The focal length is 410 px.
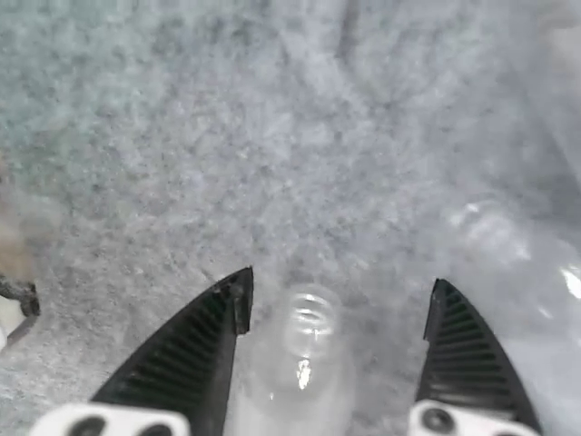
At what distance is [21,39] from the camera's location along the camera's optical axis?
11.6 cm

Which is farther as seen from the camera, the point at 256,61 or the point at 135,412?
the point at 256,61

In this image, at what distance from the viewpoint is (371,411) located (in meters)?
0.177

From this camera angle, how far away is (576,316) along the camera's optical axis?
0.149 metres

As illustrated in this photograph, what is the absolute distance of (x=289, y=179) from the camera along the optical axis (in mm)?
130

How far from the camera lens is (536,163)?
0.404 ft

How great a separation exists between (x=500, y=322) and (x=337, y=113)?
0.099 m

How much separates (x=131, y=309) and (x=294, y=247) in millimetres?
70

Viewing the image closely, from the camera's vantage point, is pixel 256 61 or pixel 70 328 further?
pixel 70 328

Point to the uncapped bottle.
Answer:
[305, 363]

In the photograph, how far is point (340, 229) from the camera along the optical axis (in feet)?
0.450

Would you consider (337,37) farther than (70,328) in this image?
No

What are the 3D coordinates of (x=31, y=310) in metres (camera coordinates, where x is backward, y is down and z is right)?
(-0.165, 0.037, -0.102)

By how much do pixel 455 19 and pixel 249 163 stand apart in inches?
2.70

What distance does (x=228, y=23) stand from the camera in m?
0.110

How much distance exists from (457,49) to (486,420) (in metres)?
0.089

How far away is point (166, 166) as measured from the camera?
0.433 feet

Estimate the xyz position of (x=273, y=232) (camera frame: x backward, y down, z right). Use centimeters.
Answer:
(-14.0, 0.5, -0.4)
